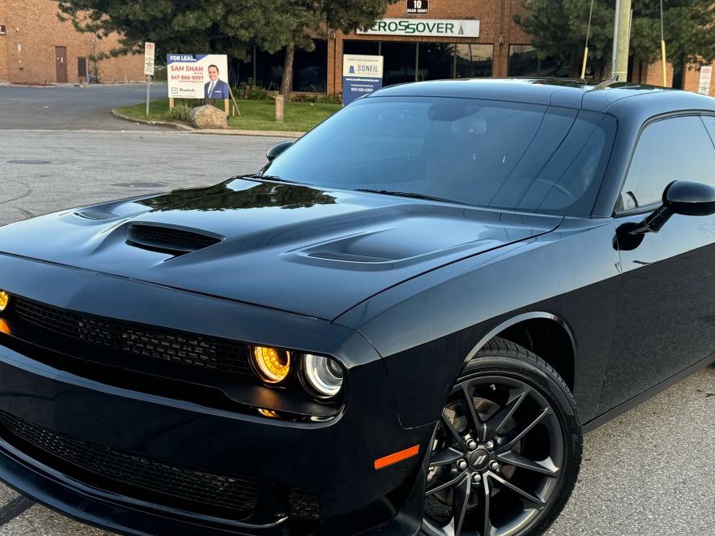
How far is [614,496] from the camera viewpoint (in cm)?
356

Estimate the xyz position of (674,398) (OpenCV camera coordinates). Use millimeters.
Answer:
(1618, 666, 4745)

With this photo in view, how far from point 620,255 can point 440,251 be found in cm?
84

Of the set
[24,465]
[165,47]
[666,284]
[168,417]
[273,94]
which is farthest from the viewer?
[273,94]

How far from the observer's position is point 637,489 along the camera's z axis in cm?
363

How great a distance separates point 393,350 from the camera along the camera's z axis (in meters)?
2.48

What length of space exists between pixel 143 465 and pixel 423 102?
2.36 m

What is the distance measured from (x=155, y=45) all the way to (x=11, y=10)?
3350cm

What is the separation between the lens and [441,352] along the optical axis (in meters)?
2.62

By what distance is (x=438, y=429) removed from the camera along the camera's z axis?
9.24 feet

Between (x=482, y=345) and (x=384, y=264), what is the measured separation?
381 mm

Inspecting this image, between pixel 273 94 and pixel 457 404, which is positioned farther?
pixel 273 94

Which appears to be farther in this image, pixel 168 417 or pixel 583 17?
pixel 583 17

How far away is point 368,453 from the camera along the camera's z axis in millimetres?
2479

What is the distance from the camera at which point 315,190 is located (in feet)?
13.0

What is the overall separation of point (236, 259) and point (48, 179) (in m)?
10.7

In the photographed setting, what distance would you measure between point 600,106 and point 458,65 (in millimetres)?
39641

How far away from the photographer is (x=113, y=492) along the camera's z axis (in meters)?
2.73

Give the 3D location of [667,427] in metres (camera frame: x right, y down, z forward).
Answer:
(1.44, 0.74, 4.32)

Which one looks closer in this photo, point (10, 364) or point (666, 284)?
point (10, 364)

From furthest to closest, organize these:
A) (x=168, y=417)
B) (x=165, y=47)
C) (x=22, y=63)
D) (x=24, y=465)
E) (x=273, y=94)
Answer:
(x=22, y=63), (x=273, y=94), (x=165, y=47), (x=24, y=465), (x=168, y=417)

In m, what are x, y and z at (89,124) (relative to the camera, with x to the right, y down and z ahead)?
(-7.34, -3.92, 26.51)

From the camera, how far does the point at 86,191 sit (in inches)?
456
